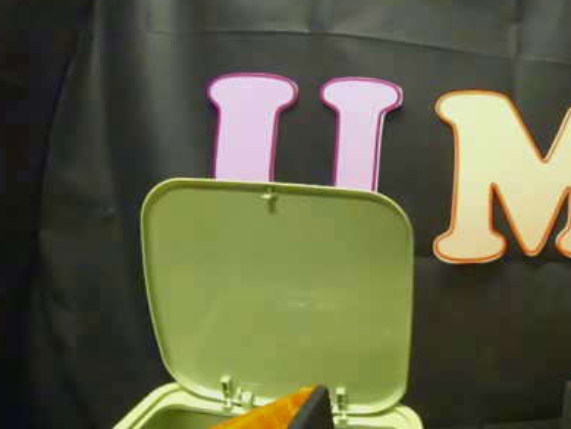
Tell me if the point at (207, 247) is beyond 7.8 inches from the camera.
yep

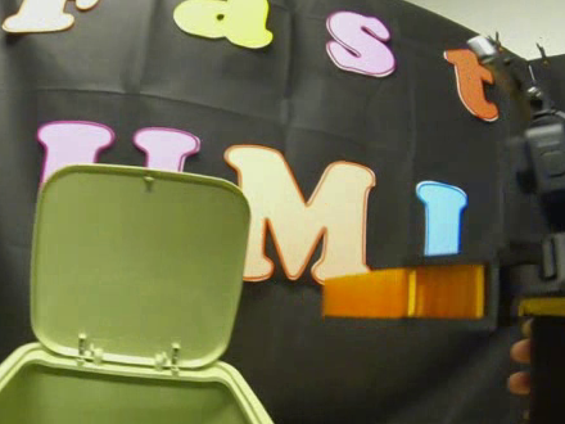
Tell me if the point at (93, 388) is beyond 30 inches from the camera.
nope

